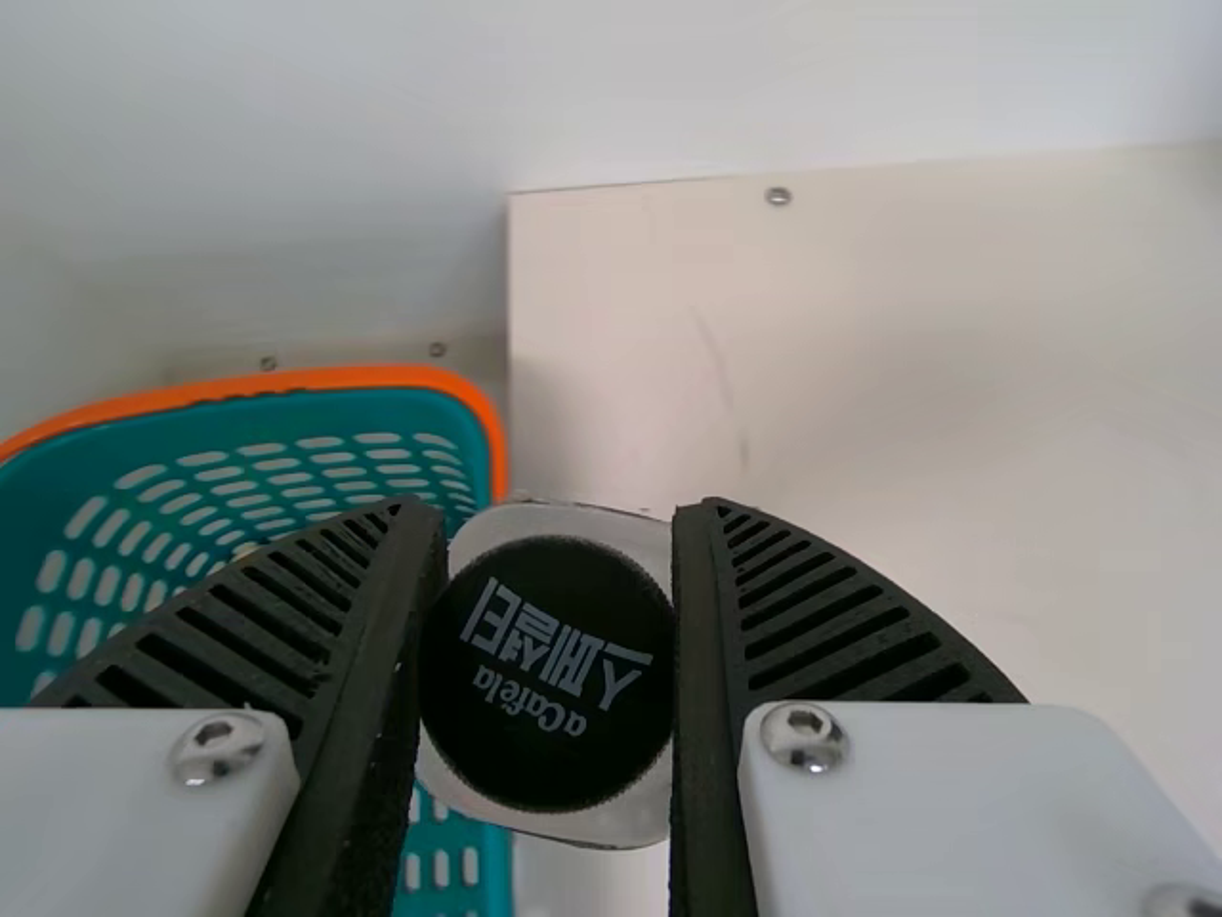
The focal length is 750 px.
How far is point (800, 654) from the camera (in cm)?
8.5
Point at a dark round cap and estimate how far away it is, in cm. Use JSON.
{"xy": [548, 635], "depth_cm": 10.5}
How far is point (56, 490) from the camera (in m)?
0.393
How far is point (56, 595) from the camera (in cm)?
39.4
